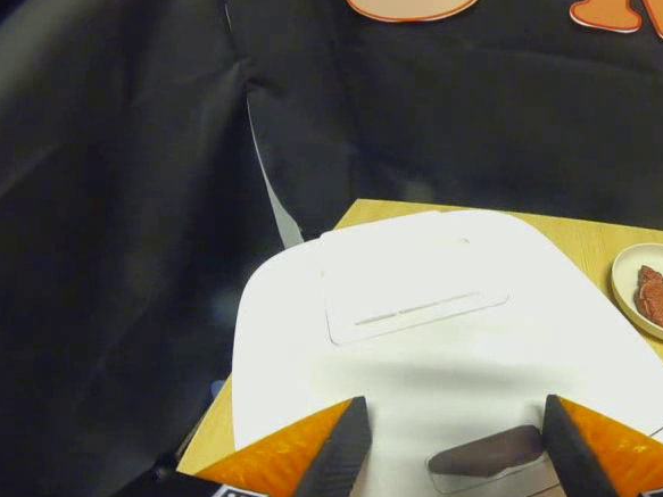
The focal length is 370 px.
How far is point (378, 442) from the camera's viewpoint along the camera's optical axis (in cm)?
15.2

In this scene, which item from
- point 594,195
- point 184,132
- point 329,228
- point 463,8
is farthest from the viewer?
point 329,228

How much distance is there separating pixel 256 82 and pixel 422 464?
83.9 centimetres

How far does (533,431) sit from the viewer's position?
12.8 cm

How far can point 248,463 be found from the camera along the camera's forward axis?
0.343 ft

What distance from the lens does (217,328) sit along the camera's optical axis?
0.890 metres

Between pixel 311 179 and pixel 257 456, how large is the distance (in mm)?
806

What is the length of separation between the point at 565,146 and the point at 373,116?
0.357m

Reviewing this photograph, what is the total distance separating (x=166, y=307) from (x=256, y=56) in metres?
0.628

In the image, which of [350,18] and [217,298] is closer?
[350,18]

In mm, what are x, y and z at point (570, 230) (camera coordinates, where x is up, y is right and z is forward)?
(34, 338, 439)

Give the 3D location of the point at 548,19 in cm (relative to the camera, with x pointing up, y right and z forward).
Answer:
(38.9, 26.9, 35.7)

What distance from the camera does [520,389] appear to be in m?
0.150

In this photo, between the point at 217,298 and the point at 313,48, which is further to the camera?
the point at 217,298

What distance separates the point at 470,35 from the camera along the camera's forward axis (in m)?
0.444

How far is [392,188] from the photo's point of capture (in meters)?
0.745

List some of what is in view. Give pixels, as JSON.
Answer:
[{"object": "dark lid button", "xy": [483, 452]}, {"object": "white rice cooker", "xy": [452, 330]}]

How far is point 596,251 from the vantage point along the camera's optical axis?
0.391 meters
